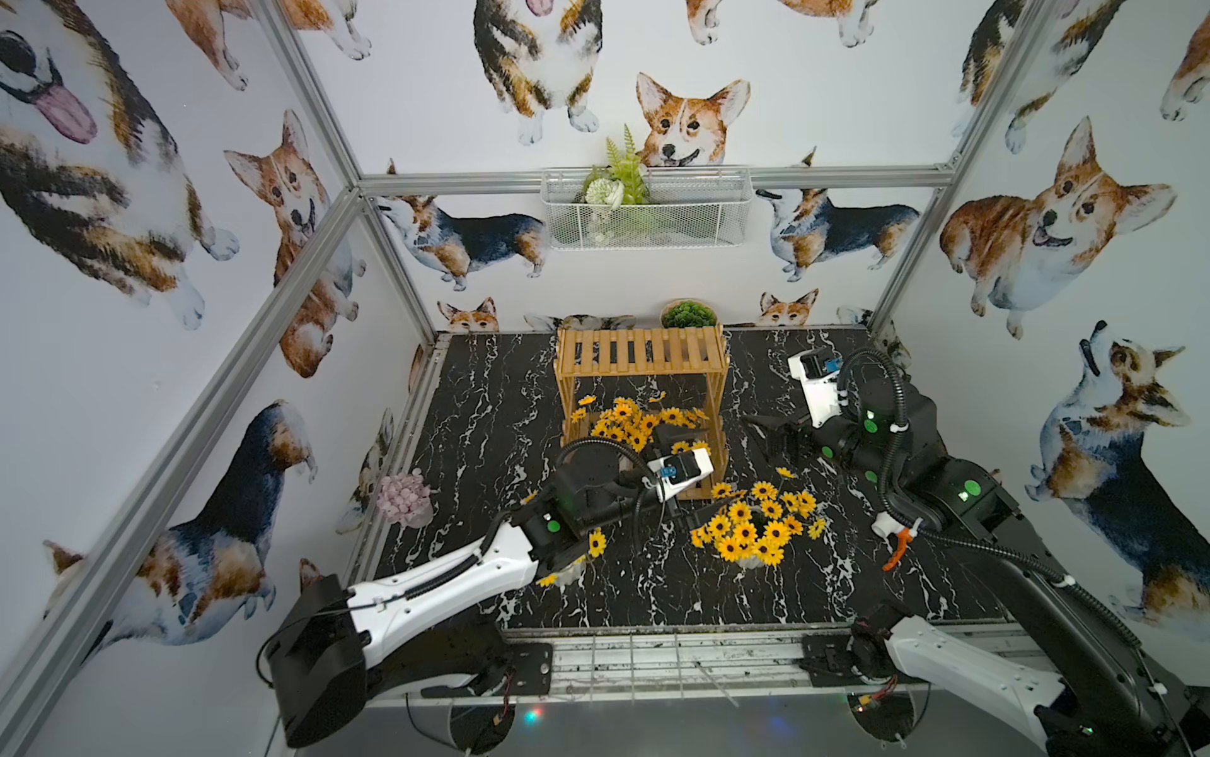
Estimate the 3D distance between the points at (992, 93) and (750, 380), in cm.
69.4
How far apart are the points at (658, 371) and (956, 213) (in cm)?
73.7
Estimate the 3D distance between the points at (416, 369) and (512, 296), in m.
0.315
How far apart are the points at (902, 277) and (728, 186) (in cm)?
51.3
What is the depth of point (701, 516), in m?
0.589
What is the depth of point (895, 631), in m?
0.645
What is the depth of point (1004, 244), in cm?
86.2
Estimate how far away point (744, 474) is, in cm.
97.8
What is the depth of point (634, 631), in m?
0.804
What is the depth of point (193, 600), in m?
0.582
